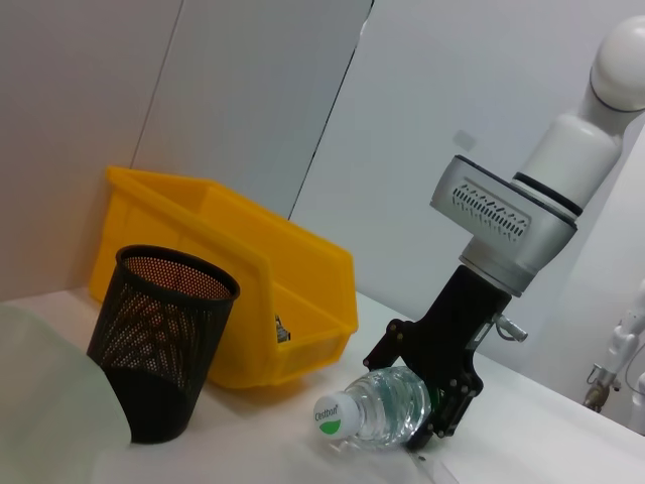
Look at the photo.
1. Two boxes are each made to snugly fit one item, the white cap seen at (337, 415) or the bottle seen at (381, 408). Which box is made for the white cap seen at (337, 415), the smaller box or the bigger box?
the smaller box
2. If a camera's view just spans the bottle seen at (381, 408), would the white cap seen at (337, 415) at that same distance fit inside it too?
yes
